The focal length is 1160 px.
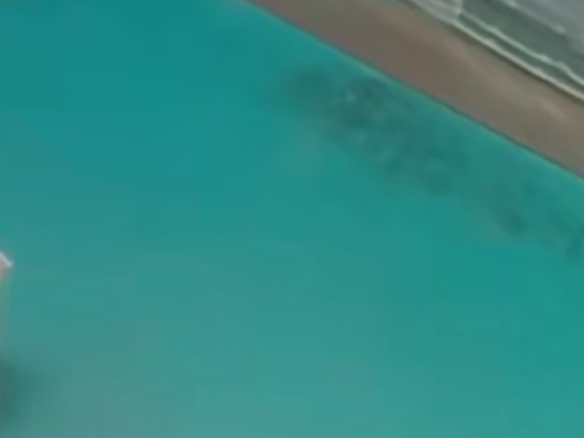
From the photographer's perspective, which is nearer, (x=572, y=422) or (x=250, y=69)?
(x=572, y=422)

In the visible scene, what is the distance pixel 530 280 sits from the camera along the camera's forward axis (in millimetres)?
503

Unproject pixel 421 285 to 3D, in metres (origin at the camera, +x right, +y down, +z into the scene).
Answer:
(0.056, 0.029, 0.499)

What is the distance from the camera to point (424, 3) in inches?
22.67

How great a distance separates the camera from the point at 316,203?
514mm

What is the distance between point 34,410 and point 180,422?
58mm

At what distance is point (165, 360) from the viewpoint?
1.560 ft

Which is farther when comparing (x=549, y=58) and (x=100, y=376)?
(x=549, y=58)

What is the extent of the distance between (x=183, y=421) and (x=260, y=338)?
4.9cm

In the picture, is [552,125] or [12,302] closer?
[12,302]

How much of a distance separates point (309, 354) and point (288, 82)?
0.440 ft

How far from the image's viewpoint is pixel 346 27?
56.7 centimetres

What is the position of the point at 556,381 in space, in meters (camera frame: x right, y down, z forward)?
(0.110, 0.067, 0.479)

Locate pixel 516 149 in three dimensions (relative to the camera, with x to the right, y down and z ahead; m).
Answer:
(0.103, -0.032, 0.534)

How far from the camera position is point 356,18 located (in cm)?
56.9

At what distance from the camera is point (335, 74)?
0.547 meters

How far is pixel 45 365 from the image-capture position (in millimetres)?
466

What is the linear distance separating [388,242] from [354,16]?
0.414 feet

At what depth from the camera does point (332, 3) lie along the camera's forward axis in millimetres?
575

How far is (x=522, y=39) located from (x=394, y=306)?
0.149 m

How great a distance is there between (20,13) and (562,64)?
260 millimetres
